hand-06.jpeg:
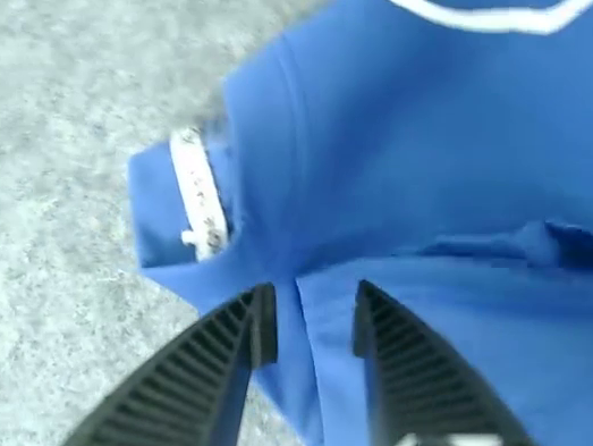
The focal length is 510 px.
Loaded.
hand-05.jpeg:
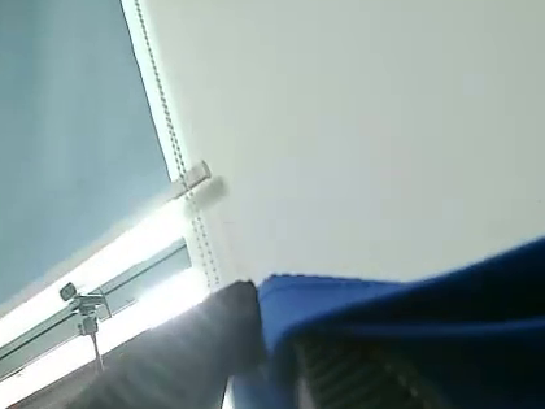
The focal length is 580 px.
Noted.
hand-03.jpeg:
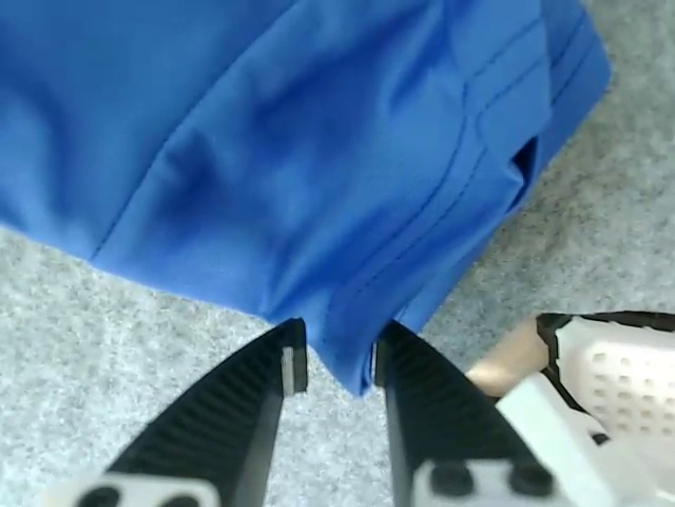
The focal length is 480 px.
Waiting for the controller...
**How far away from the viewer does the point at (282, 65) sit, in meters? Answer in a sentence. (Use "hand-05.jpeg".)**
It's 0.879m away.

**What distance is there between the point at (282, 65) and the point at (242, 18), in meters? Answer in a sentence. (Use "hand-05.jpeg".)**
It's about 0.127m.

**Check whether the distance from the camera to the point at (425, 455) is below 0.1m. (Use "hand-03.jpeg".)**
Yes

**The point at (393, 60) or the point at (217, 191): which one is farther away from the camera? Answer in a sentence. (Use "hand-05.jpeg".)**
The point at (217, 191) is farther.

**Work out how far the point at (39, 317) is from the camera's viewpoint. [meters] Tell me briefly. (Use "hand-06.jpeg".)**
0.205m, roughly.

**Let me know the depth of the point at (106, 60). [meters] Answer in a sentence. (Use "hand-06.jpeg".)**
The depth is 0.189m.

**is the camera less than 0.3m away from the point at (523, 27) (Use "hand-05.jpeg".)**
No

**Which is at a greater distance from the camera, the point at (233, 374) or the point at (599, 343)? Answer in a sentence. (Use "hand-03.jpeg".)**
I think the point at (599, 343).

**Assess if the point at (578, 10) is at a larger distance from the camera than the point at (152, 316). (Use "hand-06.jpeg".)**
No

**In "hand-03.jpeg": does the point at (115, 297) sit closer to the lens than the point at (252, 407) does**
No

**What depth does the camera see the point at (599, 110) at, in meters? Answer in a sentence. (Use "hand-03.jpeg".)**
Its depth is about 0.135m.

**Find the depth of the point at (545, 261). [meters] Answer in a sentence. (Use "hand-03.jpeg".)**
It's 0.154m away.

